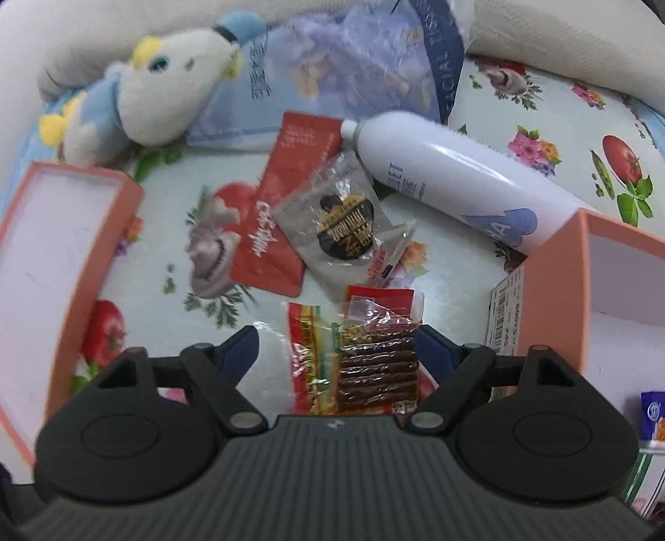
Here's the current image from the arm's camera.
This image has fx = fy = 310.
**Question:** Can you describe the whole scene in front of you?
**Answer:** A flower-and-fruit patterned cloth is covered with assorted items, including small packets, a white bottle, a blue facial tissue pack and a blue, white and yellow plush toy. A pinkish open box stands on the right, with a matching shallow tray or lid on the left. Your black gripper reaches in from the bottom edge.

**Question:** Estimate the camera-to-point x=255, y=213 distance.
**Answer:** 23 cm

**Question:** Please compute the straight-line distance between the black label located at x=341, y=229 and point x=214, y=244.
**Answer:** 11 cm

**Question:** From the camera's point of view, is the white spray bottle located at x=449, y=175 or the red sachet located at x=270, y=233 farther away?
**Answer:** the red sachet

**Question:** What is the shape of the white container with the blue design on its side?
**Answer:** It is a long cylinder with a narrow cap at one end.

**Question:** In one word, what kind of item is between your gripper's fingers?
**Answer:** Packet

